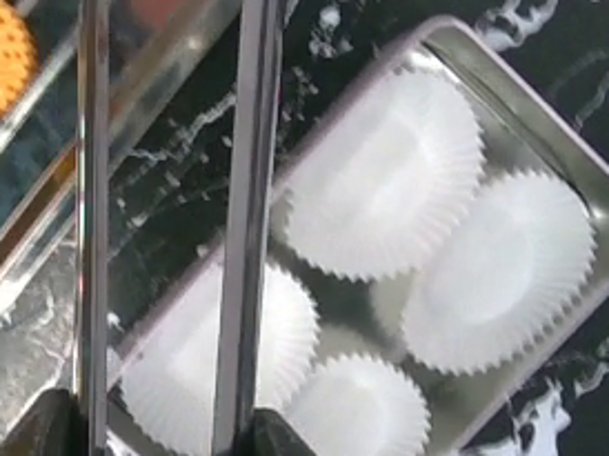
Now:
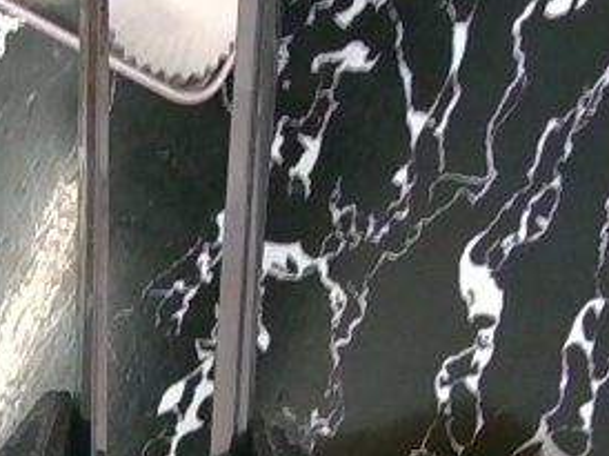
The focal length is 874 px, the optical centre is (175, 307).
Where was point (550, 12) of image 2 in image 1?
out of view
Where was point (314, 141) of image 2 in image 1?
out of view
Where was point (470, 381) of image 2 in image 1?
out of view
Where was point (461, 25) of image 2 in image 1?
out of view
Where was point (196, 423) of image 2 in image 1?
out of view
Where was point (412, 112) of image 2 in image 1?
out of view
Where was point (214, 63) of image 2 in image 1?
out of view
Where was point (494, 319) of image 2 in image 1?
out of view
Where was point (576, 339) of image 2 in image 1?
out of view
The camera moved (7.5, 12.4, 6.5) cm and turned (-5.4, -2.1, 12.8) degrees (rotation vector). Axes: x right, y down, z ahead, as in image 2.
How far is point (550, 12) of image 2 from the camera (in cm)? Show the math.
Same point in image 1: out of view, so can't triangulate
Depth by eye ≈ 31.6 cm
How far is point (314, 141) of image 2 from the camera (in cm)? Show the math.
Same point in image 1: out of view, so can't triangulate
Depth by eye ≈ 32.4 cm
